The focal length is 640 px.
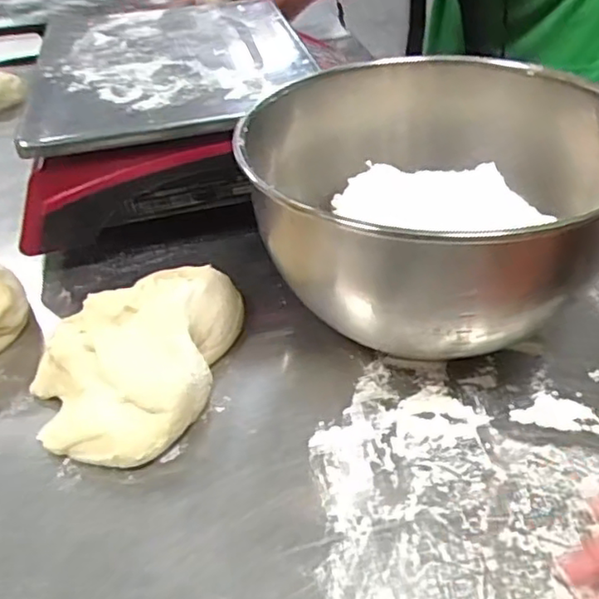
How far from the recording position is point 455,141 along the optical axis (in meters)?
0.46

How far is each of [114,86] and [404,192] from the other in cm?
23.3

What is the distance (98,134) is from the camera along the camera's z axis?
0.43 meters

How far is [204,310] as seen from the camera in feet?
1.29

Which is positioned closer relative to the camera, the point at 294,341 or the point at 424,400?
the point at 424,400

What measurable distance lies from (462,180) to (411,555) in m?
0.28

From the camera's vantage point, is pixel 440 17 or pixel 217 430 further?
pixel 440 17

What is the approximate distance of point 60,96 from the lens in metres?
0.48

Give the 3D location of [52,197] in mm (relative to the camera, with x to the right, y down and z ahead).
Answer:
(-172, -71, 445)

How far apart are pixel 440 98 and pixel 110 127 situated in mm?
227

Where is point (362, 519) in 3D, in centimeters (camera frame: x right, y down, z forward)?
(3.1, 10.8, 31.3)

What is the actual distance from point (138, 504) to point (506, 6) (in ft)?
2.31

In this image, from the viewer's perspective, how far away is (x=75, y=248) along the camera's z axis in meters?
0.49

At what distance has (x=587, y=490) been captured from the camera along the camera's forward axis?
1.040ft

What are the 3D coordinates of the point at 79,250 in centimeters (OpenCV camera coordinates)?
(-16.8, -3.8, 48.8)

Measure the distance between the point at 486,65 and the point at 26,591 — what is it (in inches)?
16.03

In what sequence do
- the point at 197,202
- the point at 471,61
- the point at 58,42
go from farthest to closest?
the point at 58,42 → the point at 197,202 → the point at 471,61

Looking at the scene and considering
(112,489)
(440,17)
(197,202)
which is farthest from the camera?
(440,17)

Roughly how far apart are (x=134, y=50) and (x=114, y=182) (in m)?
0.17

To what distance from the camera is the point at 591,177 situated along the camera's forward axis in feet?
1.25

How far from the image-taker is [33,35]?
2.959 ft

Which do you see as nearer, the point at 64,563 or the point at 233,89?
the point at 64,563

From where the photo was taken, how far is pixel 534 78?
16.33 inches
